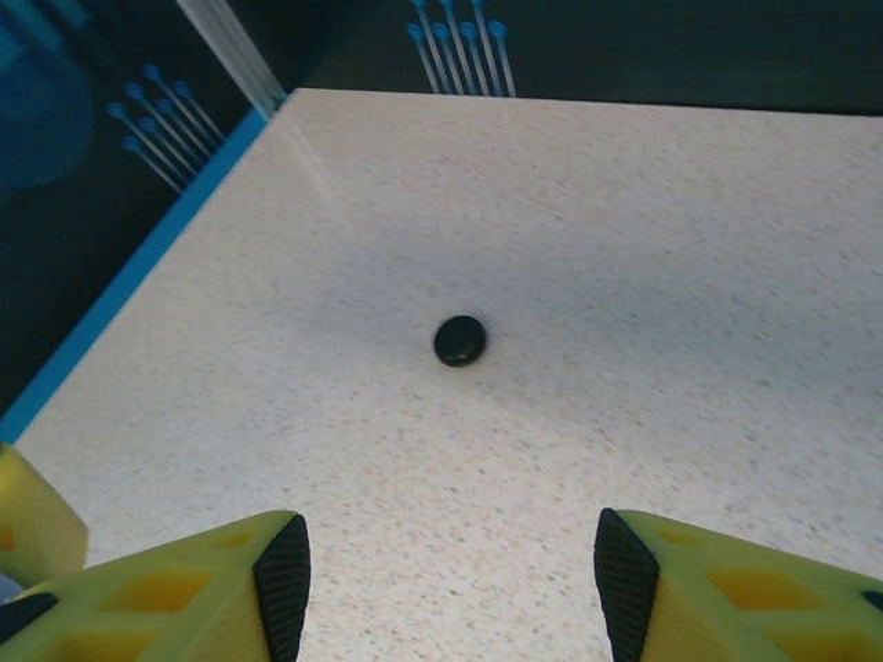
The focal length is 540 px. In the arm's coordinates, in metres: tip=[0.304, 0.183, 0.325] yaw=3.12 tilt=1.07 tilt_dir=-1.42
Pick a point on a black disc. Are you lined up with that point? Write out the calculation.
Black disc: at (461, 338)
Going straight down, the gripper lands at: (602, 649)
Error right in the picture: about -0.080 m
Error up in the picture: about 0.240 m
Picture right, in the arm's axes = (cos(yaw), sin(yaw)) = (cos(3.12), sin(3.12)) = (-1.000, 0.022)
Picture up, in the arm's axes = (-sin(yaw), cos(yaw)) = (-0.022, -1.000)
Move = error right * picture right + error up * picture up = -0.080 * (-1.000, 0.022) + 0.240 * (-0.022, -1.000) = (0.075, -0.242) m
Goal = tip + move = (0.304, 0.183) + (0.075, -0.242) = (0.379, -0.059) m
Distance to move = sqrt(0.075^2 + (-0.242)^2) = 0.253 m
Lined up (within 0.02 m)? 0.253 >= 0.02, so no
